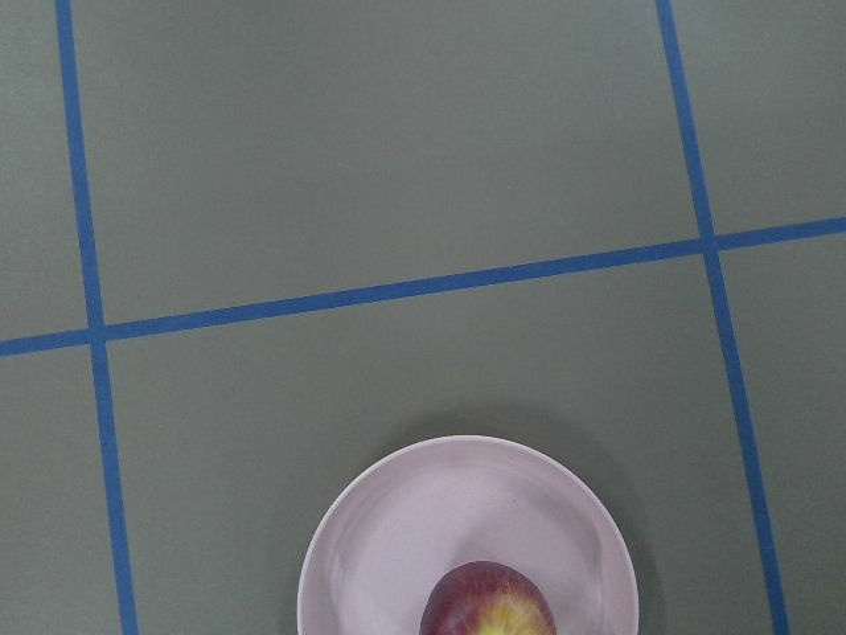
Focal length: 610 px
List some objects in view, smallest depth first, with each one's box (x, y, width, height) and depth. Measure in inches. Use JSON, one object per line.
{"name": "red apple", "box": [419, 561, 138, 74], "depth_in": 12.8}
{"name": "pink plate", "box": [297, 435, 341, 200], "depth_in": 15.1}

